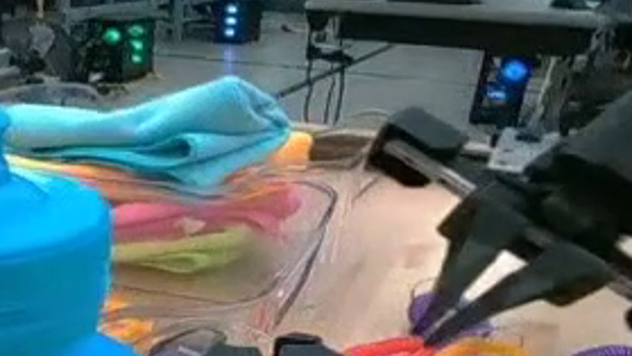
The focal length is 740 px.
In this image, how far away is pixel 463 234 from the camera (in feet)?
1.167

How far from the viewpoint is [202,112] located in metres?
0.400

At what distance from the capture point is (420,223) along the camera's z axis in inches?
21.22

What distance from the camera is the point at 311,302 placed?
410 millimetres

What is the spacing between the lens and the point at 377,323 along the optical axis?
395 mm

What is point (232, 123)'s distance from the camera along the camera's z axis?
1.325ft

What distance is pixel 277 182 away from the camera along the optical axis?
44.9 cm

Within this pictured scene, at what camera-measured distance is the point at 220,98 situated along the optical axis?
401 millimetres

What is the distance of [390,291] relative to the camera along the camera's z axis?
1.418 ft
